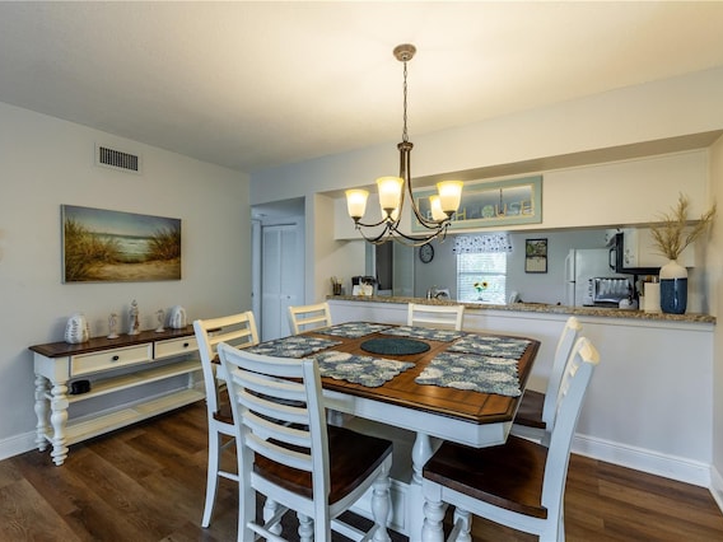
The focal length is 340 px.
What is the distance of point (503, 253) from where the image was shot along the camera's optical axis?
17.6 ft

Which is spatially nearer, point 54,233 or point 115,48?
point 115,48

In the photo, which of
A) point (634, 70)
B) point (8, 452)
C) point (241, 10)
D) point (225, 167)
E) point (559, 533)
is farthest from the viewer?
point (225, 167)

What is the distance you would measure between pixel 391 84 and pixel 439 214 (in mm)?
877

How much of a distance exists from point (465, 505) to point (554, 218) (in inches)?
84.6

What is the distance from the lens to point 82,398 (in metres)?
2.44

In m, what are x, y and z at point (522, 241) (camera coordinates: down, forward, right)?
(-0.46, 5.19, 2.45)

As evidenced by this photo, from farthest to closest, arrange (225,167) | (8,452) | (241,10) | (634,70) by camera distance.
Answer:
(225,167), (8,452), (634,70), (241,10)

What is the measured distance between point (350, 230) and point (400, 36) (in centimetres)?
214

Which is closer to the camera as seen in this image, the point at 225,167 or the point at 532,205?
the point at 532,205

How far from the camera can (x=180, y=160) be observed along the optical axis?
338 cm

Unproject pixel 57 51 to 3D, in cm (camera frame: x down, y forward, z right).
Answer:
(-116, 180, -161)

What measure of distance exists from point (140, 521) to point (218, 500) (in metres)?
0.37

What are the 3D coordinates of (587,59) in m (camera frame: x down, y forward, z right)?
(-1.15, 1.85, 1.22)

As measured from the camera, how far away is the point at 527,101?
2.31 metres

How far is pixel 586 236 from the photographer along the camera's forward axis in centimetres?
466

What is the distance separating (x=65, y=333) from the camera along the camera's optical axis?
2581 mm

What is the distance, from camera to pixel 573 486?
2.04 metres

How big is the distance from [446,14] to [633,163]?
1744 millimetres

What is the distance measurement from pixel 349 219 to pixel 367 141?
0.89 meters

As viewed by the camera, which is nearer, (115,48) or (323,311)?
(115,48)

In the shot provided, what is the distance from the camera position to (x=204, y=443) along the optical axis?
255 cm

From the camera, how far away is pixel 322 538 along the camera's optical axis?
115 cm
